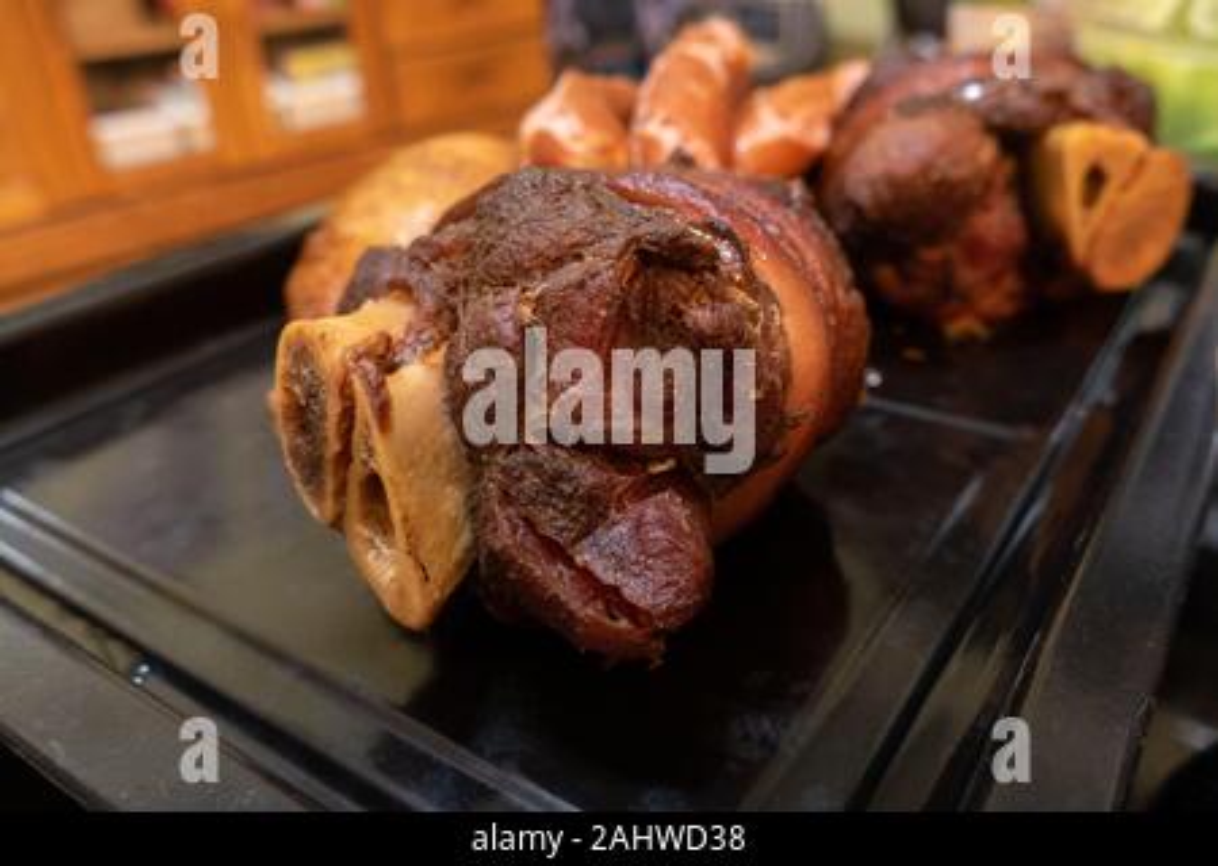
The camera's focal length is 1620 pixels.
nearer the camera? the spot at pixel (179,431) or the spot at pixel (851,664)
The spot at pixel (851,664).
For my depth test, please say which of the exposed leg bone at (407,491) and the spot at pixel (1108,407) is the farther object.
The spot at pixel (1108,407).
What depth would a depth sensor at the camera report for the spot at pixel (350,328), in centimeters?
34.6 centimeters.
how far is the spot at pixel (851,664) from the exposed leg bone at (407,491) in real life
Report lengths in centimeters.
10.5 centimeters.
